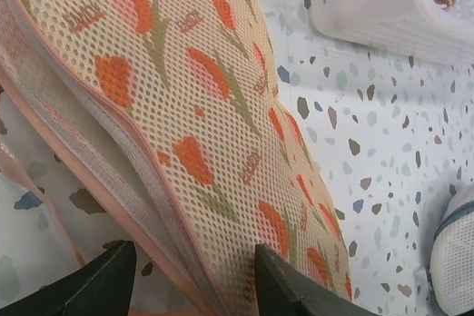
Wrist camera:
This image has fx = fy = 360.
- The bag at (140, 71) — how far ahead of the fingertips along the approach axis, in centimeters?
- approximately 5.3 centimeters
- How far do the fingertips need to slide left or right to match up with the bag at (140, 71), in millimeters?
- left: 22 millimeters
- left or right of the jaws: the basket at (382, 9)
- right
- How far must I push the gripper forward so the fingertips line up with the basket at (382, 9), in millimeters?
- approximately 181 millimeters
